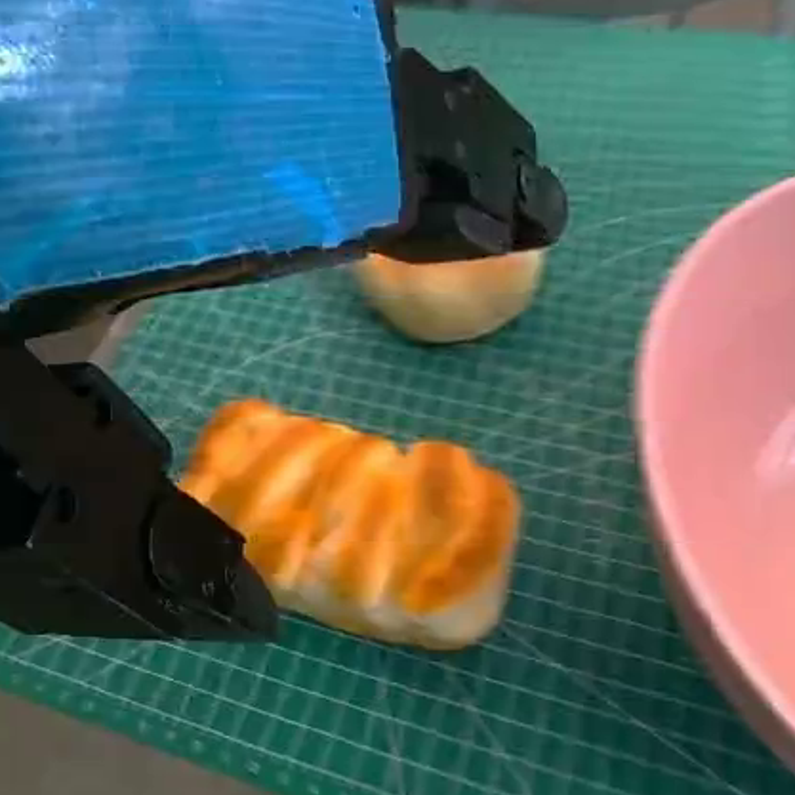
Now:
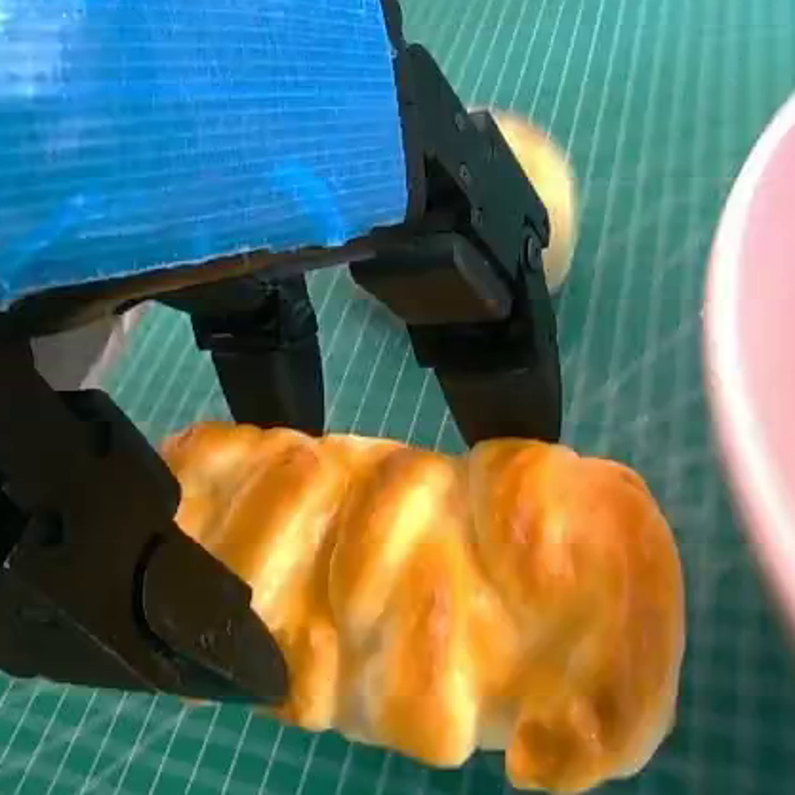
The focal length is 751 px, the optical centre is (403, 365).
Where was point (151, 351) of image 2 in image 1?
[169, 321]
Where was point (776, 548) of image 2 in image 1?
[658, 511]
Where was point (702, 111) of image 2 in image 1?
[640, 193]
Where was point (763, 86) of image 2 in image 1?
[688, 181]
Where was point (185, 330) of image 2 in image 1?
[201, 308]
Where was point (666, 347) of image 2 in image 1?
[592, 377]
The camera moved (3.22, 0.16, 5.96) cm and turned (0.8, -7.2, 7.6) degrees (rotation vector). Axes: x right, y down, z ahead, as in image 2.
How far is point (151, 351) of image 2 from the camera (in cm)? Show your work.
Same point in image 1: (169, 321)
Lens distortion: small
Corrected for the turn = (169, 321) rotated by (-0.8, 7.2, -7.6) degrees = (266, 357)
Parallax in x = 266 - 151 = 115 px
Pixels from centre = 266 - 403 = -137 px
Depth = (focal length × move right - pixels from centre × move ahead) / parallax = (751 × 3.22 - (-137) × 5.96) / 115 = (2418.22 - (-816.52)) / 115 = 3234.74 / 115 = 28.1 cm
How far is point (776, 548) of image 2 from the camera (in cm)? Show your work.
Same point in image 1: (658, 511)
Lens distortion: small
Corrected for the turn = (658, 511) rotated by (-0.8, 7.2, -7.6) degrees = (788, 487)
Parallax in y = 487 - 548 = -61 px
Pixels from centre = 487 - 365 = 122 px
Depth = (focal length × move down - pixels from centre × move ahead) / parallax = (751 × 0.16 - 122 × 5.96) / (-61) = (120.16 - 727.12) / (-61) = -606.96 / (-61) = 10.0 cm
